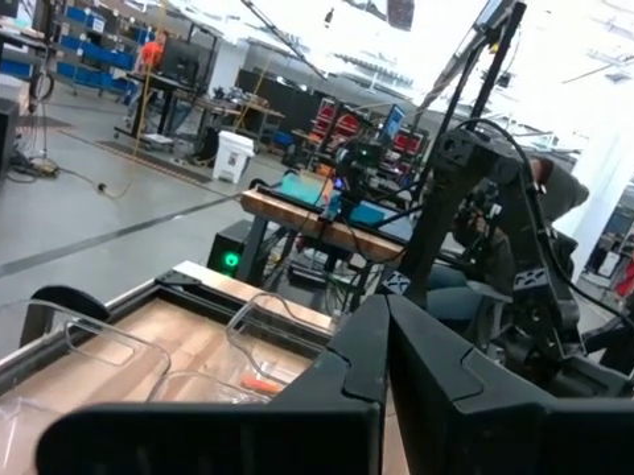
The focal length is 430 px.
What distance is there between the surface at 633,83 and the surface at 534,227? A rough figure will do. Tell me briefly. Estimated: 5.3 m.
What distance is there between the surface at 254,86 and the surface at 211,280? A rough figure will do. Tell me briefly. Estimated: 5.3 m.
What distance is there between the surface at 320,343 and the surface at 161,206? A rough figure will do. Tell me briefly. Estimated: 3.7 m.
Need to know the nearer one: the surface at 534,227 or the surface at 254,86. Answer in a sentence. I'd say the surface at 534,227.
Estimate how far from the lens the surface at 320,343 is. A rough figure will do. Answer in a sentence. Its depth is about 0.7 m.
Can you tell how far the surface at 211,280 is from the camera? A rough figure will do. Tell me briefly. Roughly 0.8 m.
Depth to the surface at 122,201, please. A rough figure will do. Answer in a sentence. I'd estimate 3.9 m.
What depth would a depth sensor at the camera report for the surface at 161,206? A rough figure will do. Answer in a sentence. It's 4.1 m away.
